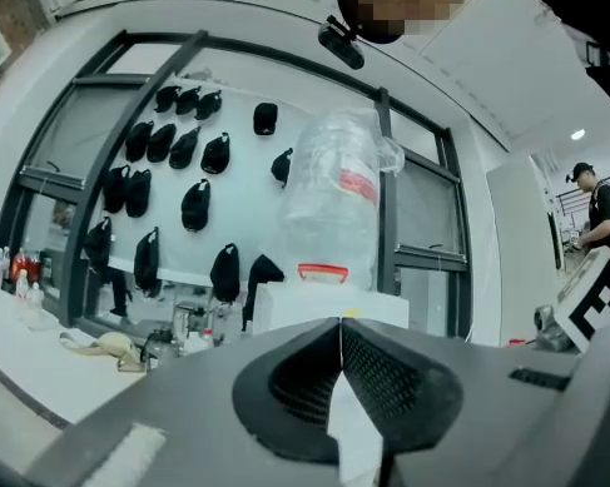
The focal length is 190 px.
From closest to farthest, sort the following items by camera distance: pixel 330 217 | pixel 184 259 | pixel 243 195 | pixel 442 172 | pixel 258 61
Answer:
pixel 330 217
pixel 184 259
pixel 243 195
pixel 258 61
pixel 442 172

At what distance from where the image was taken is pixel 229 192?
3.177 ft

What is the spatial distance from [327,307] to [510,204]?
1679mm

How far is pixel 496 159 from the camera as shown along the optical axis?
1.32 m

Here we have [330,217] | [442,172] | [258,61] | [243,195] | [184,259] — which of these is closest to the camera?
[330,217]

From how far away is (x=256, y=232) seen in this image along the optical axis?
975mm

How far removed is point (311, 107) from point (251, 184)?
0.78 metres

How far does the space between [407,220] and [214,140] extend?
1317 mm

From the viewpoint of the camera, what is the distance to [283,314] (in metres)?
0.29

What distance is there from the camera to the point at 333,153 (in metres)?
0.42

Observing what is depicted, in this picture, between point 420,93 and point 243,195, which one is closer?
point 243,195

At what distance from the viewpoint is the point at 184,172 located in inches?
36.19

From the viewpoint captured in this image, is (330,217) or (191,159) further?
(191,159)

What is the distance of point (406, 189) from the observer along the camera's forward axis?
47.97 inches

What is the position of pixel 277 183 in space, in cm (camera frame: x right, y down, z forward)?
(-16.0, -33.6, 103.6)

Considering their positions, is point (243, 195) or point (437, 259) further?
point (437, 259)

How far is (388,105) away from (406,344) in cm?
186.8

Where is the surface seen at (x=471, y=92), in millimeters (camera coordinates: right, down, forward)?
(1756, -1649, 1176)

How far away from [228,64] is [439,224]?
2114mm

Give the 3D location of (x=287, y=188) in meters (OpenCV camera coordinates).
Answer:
(-0.045, -0.136, 0.458)

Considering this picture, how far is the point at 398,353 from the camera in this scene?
6.7cm

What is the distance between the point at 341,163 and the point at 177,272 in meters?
0.90

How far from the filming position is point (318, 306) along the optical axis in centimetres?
30.8
